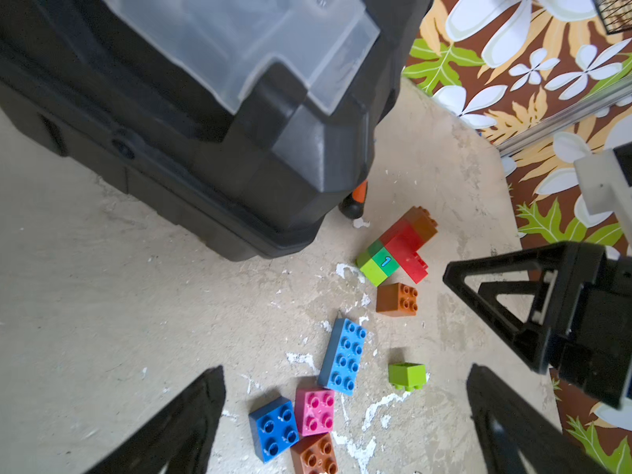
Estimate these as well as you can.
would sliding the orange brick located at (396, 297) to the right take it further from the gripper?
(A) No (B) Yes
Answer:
B
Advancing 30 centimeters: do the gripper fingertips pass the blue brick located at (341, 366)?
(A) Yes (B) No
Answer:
A
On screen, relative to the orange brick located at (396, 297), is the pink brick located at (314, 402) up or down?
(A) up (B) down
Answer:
B
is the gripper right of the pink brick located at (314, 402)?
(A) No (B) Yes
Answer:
B
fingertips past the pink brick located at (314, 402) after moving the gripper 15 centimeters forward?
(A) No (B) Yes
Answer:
B
